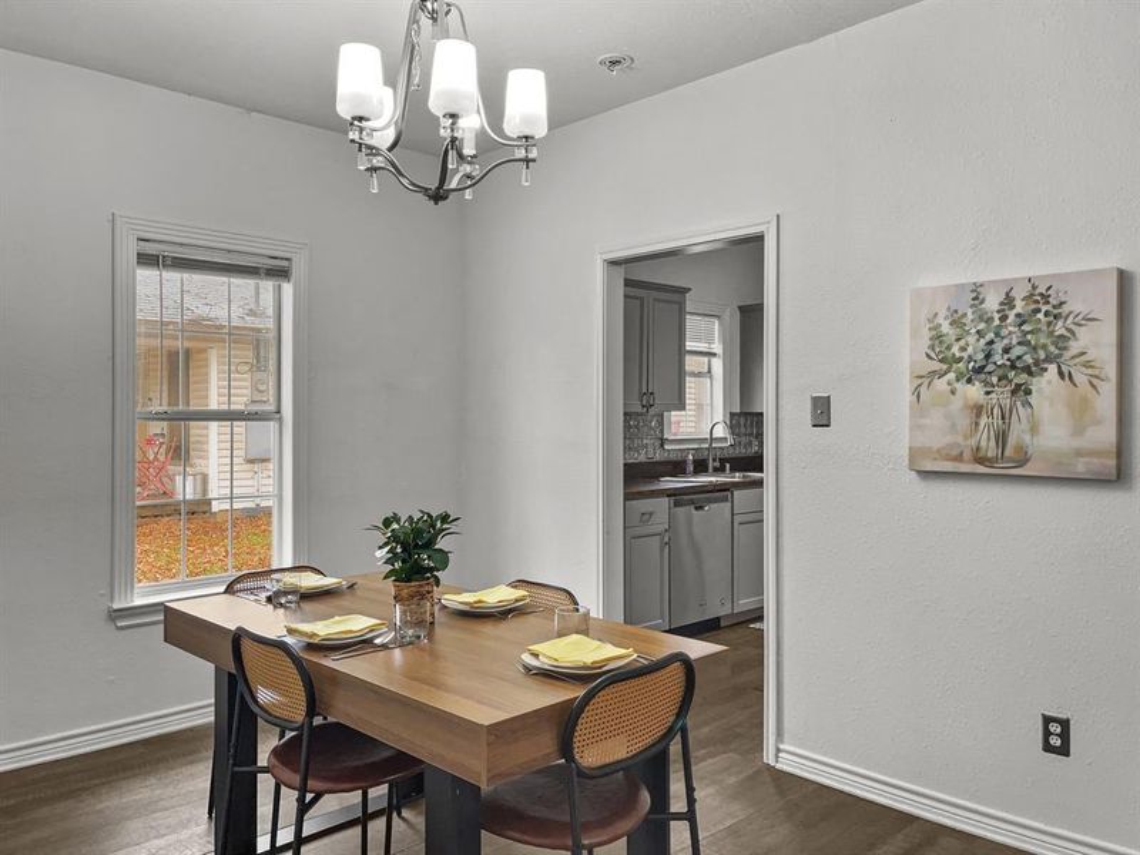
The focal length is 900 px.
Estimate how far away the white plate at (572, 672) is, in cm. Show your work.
Opposite edges: (519, 661), (636, 661)
True size ≈ 27.7 cm
Size in pixels = 636 - 519 = 117 px
Distance = focal length · true size / size in pixels = 900 · 27.7 / 117 = 213.1 cm
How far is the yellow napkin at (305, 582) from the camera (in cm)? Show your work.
Opposite edges: (273, 582), (346, 582)
True size ≈ 25.6 cm
Size in pixels = 346 - 273 = 73 px
Distance = focal length · true size / size in pixels = 900 · 25.6 / 73 = 315.6 cm
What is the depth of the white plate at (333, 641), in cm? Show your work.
Opposite edges: (287, 635), (387, 633)
True size ≈ 26.8 cm
Size in pixels = √((387 - 287)² + (635 - 633)²) = 100 px
Distance = focal length · true size / size in pixels = 900 · 26.8 / 100 = 241.2 cm
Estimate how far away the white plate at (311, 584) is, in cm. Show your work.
Opposite edges: (273, 575), (345, 590)
True size ≈ 25.6 cm
Size in pixels = √((345 - 273)² + (590 - 575)²) = 74 px
Distance = focal length · true size / size in pixels = 900 · 25.6 / 74 = 311.4 cm
